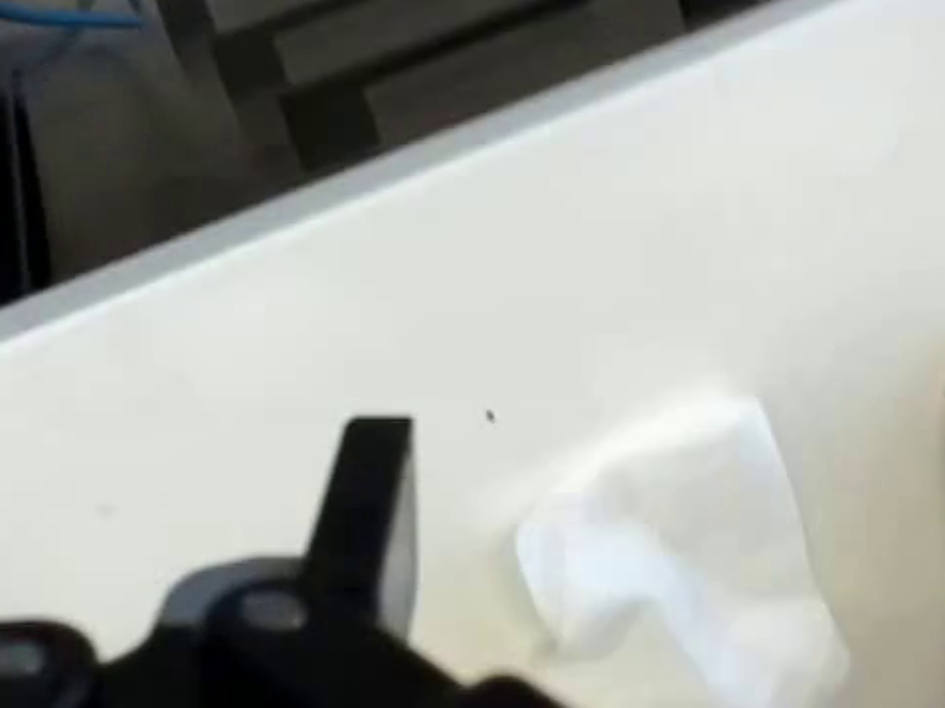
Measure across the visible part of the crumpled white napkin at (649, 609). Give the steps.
True size ≈ 11.4 cm
Endpoints: (550, 643), (807, 556)
Size in pixels = sqrt((807 - 550)^2 + (643 - 556)^2) = 271 px
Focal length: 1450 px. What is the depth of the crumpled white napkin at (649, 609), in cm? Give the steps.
Depth = focal length * true size / size in pixels = 1450 * 11.4 / 271 = 61.0 cm
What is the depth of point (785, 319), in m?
0.57
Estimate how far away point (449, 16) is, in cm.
80.3
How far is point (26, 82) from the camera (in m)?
1.09
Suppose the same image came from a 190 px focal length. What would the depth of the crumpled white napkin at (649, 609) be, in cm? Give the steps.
Depth = focal length * true size / size in pixels = 190 * 11.4 / 271 = 8.0 cm
